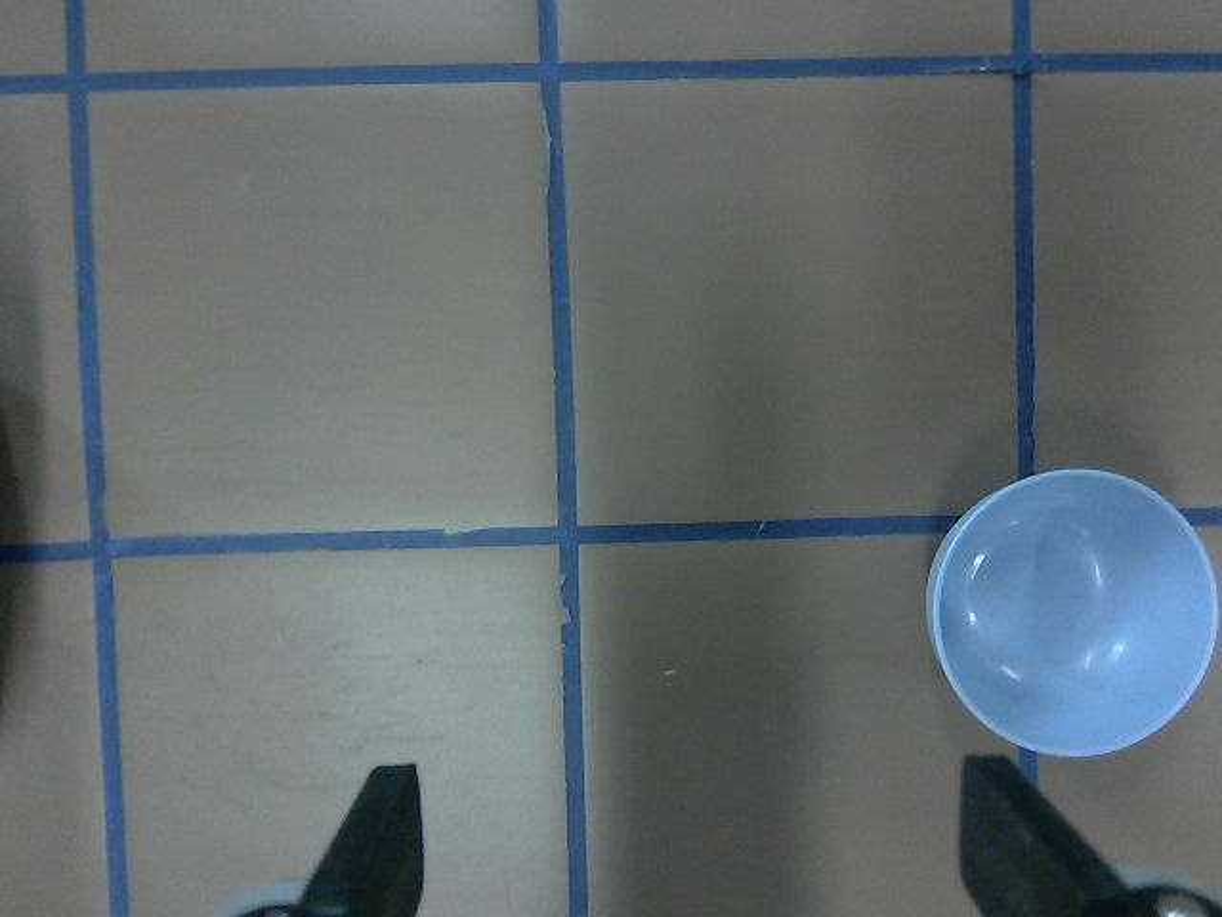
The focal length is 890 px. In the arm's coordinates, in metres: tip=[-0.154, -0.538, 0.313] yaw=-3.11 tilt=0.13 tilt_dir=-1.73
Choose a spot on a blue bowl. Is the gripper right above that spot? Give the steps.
Blue bowl: pixel (1072, 597)
Going straight down, the gripper lands at: (632, 580)
Error right in the image ≈ 0.232 m
Error up in the image ≈ -0.014 m
Image right, in the arm's axes = (cos(yaw), sin(yaw)) = (cos(-3.11), sin(-3.11)) = (-1.000, -0.032)
Image up, in the arm's axes = (-sin(yaw), cos(yaw)) = (0.032, -1.000)
Move = error right × image right + error up × image up = 0.232 × (-1.000, -0.032) + (-0.014) × (0.032, -1.000) = (-0.232, 0.007) m
Goal = tip + move = (-0.154, -0.538) + (-0.232, 0.007) = (-0.386, -0.531) m
Length of the move = √((-0.232)² + 0.007²) = 0.232 m
Lined up (within 0.02 m)? 0.232 ≥ 0.02, so no
